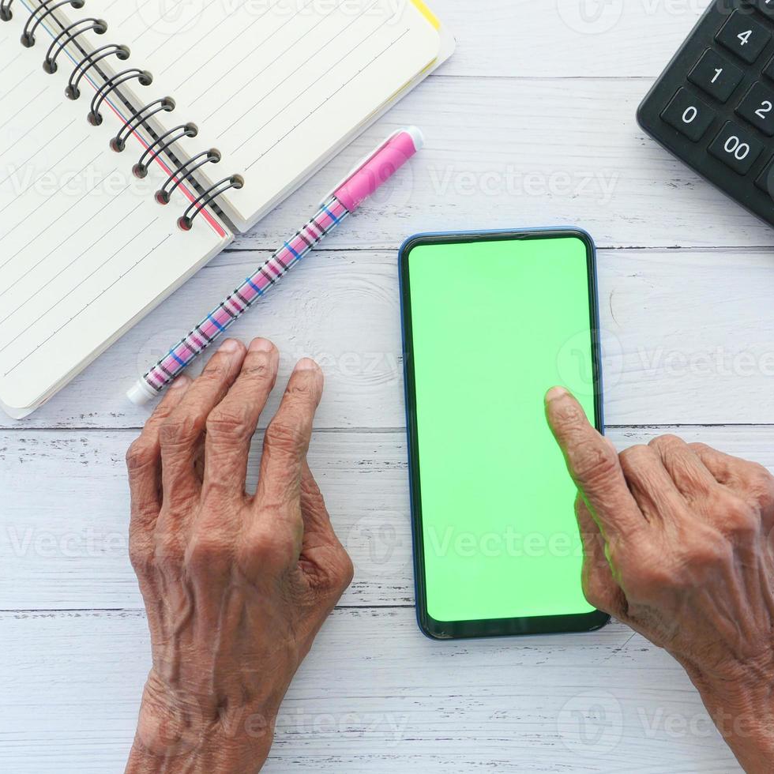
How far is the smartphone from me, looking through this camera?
14.9 inches
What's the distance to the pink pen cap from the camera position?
14.7 inches
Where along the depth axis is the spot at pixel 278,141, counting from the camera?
14.7 inches
